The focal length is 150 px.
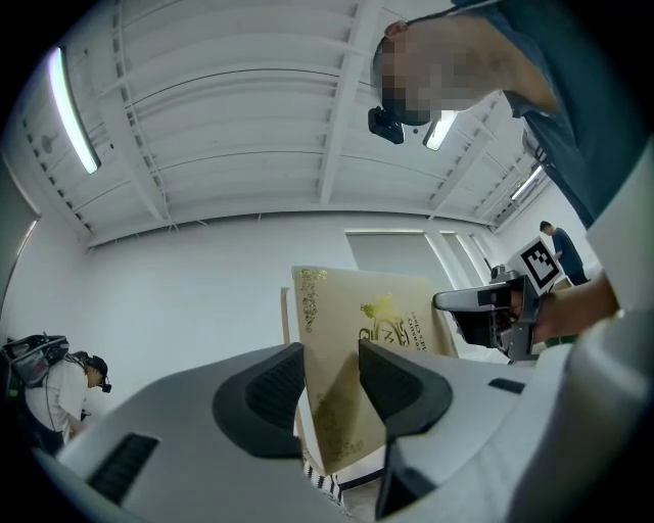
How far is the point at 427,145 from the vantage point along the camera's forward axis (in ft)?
3.490

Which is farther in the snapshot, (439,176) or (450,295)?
(439,176)

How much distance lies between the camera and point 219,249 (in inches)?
53.34

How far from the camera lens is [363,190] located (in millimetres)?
1794

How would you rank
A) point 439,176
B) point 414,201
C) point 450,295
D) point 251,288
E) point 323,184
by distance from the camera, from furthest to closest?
point 414,201 > point 439,176 > point 323,184 > point 251,288 > point 450,295

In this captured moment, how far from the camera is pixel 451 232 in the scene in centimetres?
248.3

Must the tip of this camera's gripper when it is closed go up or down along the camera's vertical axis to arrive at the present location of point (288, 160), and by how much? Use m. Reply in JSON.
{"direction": "up", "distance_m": 1.068}

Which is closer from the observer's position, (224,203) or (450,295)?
(450,295)

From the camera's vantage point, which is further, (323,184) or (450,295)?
(323,184)

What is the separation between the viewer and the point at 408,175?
1.679 metres

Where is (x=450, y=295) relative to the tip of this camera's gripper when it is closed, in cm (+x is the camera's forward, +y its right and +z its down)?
(8.4, 17.1, -0.7)

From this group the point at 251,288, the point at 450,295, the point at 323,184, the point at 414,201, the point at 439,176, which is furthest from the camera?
the point at 414,201

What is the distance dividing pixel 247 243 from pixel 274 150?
3.087 ft

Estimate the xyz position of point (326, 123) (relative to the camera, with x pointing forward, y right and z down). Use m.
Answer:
(1.063, -0.036, -1.242)

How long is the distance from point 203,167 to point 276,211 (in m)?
0.878

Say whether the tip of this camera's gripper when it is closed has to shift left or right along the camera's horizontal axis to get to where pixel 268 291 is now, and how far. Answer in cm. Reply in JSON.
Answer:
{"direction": "left", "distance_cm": 54.3}

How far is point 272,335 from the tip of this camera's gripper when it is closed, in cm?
118.9

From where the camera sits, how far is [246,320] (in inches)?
43.46

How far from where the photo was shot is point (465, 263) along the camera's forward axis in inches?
88.05

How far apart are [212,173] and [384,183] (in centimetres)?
194.2

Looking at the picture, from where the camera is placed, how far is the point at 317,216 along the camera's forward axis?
1.828 m

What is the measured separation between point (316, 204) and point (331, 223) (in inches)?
11.61

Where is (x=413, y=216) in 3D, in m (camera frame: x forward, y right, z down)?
(2.326, 1.380, -0.816)

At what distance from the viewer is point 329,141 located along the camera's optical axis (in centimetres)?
112.0

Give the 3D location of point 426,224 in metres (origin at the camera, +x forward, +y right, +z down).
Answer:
(2.294, 1.609, -0.682)

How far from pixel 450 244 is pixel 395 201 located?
139.5cm

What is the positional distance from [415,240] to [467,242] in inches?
55.24
